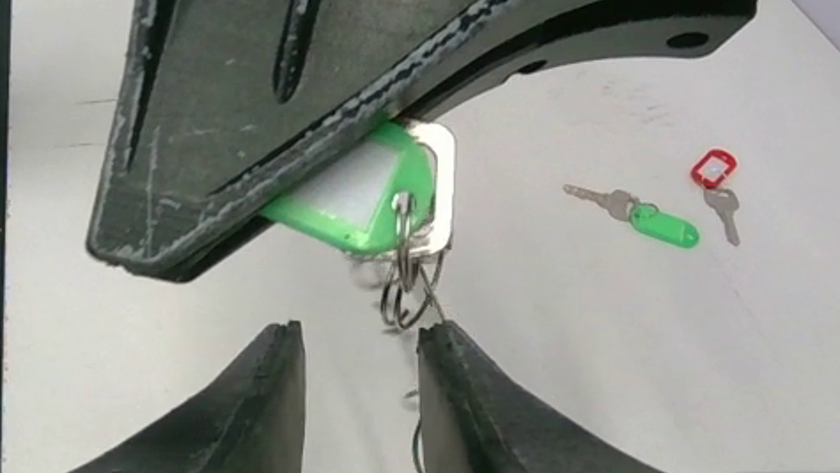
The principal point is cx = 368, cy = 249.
Measured from the gripper fingertips, where does the green-tagged key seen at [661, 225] sit? Use cm and the camera axes x right, y down, z forward, and give x, y, z. 20.2, -3.4, 37.3
Camera-frame coordinates of the green tag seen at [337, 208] (x right, y down, z forward), in cm? -0.5, -0.7, 12.7
